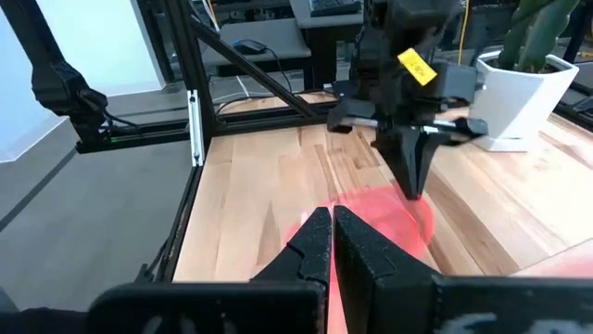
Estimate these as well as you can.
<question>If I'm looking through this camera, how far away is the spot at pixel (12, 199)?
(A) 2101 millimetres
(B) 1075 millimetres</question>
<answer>A</answer>
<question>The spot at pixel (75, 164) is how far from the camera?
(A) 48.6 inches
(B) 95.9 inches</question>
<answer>B</answer>
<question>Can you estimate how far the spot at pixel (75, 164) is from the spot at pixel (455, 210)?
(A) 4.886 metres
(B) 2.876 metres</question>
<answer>B</answer>
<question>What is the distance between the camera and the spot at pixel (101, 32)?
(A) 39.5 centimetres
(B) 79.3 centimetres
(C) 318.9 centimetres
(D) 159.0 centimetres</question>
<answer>C</answer>
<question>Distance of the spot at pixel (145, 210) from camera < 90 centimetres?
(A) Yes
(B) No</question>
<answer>B</answer>
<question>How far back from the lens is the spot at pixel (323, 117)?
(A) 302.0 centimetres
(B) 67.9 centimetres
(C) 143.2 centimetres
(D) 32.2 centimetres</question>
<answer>B</answer>
